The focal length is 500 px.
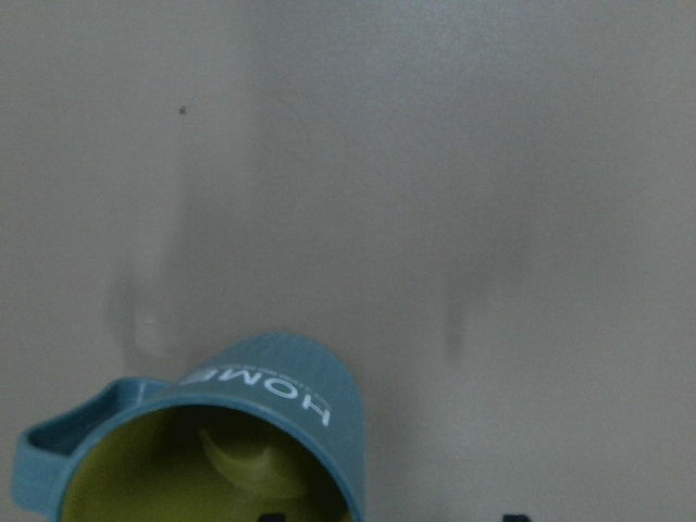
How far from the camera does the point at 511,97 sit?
0.208 m

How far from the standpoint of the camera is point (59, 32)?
0.217 m

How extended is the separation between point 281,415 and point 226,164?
125 mm

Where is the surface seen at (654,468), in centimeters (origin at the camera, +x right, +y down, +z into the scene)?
(13.0, 8.9, 21.4)

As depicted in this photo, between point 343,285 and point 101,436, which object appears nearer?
point 101,436

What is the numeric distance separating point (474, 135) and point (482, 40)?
0.038 m

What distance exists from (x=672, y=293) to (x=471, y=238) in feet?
0.283

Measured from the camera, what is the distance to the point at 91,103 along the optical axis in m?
0.218

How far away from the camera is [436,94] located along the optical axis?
0.209 meters

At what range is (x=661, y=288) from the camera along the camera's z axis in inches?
8.23

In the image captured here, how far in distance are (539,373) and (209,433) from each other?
0.473ft

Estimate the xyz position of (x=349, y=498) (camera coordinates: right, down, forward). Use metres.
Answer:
(0.000, 0.060, 0.126)

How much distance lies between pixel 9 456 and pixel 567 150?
0.931 ft

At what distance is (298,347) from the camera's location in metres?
0.198

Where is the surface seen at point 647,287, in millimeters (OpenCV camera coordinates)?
(124, 12, 209)

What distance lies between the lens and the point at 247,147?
216 millimetres

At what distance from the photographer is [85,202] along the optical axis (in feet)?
0.727

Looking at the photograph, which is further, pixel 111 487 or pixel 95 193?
pixel 95 193

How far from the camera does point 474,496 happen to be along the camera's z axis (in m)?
0.220

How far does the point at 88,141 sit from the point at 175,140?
39 mm
